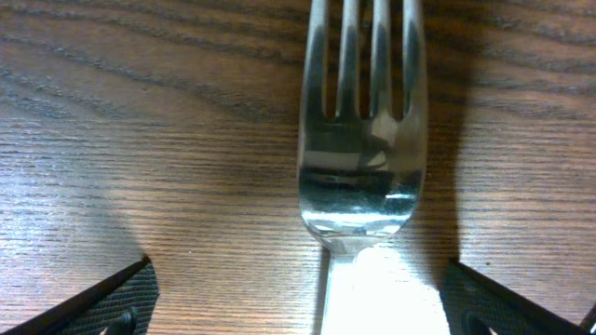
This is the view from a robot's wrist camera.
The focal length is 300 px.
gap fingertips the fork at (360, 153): 0.05 meters
